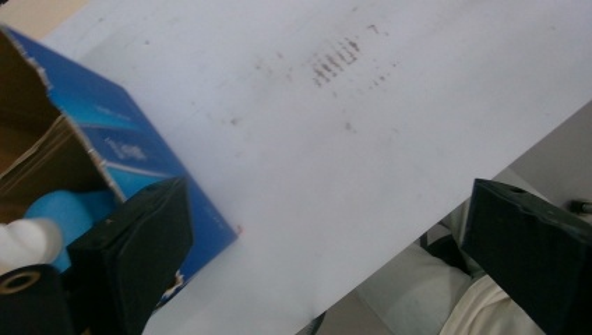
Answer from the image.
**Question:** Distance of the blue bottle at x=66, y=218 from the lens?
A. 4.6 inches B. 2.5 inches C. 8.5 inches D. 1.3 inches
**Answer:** C

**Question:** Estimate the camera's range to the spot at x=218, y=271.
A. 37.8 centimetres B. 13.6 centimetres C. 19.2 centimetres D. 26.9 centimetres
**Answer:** A

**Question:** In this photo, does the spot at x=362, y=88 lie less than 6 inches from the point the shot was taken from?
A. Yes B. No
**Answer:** B

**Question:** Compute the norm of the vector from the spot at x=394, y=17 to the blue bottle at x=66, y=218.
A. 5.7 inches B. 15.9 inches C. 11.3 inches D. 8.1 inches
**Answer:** B

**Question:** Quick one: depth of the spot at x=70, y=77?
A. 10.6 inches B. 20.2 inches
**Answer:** A

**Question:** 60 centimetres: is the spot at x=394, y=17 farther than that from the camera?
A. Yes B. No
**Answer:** B

